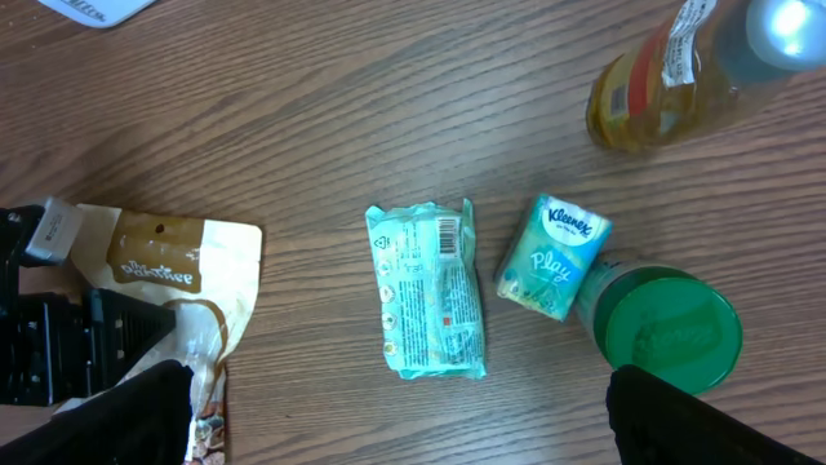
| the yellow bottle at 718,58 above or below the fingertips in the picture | above |
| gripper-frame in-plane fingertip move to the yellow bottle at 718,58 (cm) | right 11 and up 7 |
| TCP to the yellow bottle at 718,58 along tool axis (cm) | 9 |
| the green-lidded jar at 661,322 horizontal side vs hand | right |
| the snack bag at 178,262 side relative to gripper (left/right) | left |
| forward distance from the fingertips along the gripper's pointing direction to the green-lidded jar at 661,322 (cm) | 10 |
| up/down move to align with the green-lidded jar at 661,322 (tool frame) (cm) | down 6 |
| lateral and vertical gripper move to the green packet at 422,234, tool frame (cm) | right 1 and down 5 |
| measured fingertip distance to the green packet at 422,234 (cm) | 20 |
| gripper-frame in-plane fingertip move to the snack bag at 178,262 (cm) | left 19 and down 10 |
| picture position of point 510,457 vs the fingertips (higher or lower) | lower |
